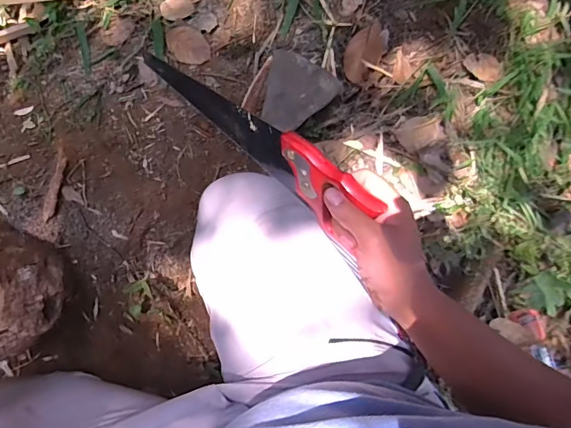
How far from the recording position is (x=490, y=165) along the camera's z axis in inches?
30.15

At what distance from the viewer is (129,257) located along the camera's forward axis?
27.57 inches

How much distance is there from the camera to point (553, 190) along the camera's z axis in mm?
823

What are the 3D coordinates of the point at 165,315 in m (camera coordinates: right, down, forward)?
(-0.215, 0.179, 0.723)

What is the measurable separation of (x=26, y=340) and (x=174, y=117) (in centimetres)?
43.0

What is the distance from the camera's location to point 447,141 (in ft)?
2.515

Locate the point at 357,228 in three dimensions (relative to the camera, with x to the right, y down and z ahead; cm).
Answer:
(6.5, 1.3, 40.2)

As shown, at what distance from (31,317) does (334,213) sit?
1.490 feet

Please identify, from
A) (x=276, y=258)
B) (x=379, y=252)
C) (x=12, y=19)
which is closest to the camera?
(x=379, y=252)

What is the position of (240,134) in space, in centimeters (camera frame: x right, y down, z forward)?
(-6.1, -10.5, 53.3)

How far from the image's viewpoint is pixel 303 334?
0.514m

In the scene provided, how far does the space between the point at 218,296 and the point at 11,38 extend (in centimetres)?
77.0

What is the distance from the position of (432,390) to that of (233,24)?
25.63 inches

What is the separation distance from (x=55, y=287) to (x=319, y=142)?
48.8 cm

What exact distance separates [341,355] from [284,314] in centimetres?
8.0

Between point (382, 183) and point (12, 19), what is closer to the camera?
point (382, 183)

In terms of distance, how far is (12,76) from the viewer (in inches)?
30.69

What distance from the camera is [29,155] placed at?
2.296 ft

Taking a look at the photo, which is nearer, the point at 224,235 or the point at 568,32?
the point at 224,235

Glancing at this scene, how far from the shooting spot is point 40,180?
68.7 centimetres

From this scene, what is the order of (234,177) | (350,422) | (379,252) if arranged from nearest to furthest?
(350,422) → (379,252) → (234,177)

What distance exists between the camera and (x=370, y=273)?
15.92 inches

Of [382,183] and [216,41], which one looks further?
[216,41]
